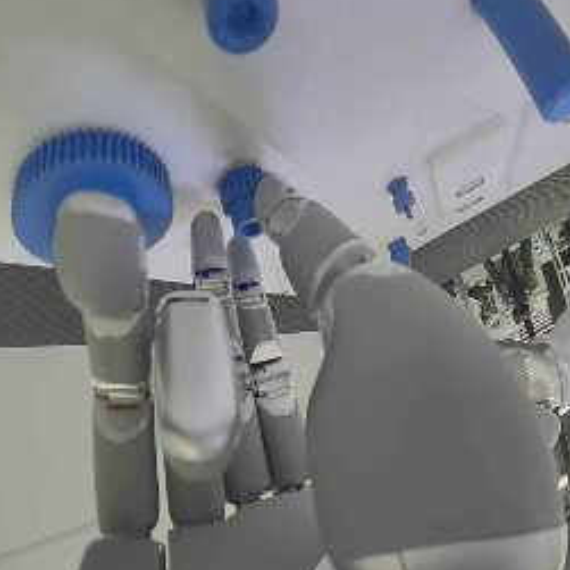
the surface at (514,264) camera distance - 69.6 centimeters
the blue gear at (91,178) to the surface at (114,126) straight line - 1.5 centimeters
depth at the surface at (144,76) - 7.7 centimeters
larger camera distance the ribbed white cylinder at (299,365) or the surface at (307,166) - not in the image
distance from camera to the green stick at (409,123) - not visible
blue cylinder (x, y) - (530,35)
